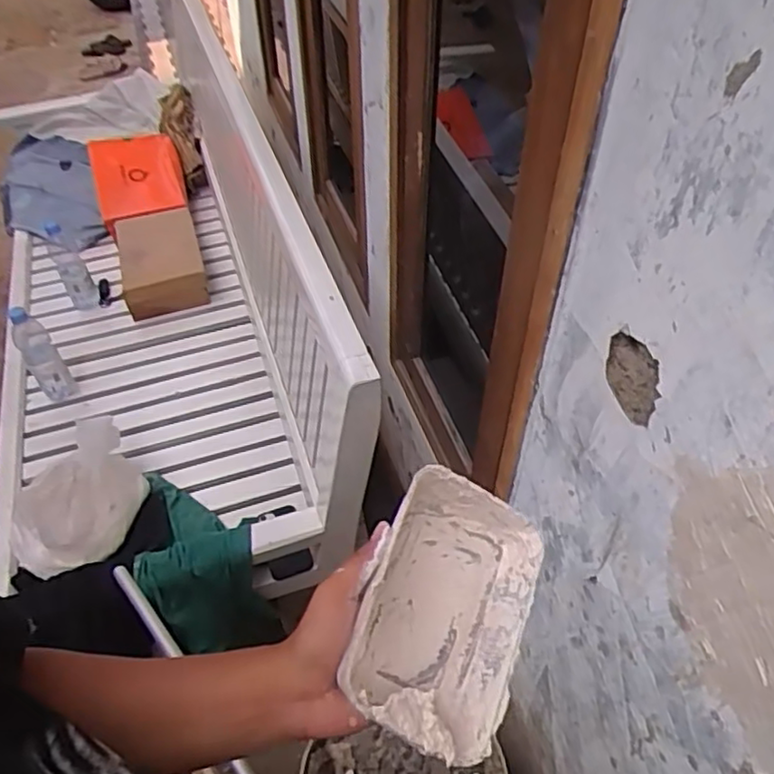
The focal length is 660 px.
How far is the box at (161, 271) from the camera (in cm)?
170.7
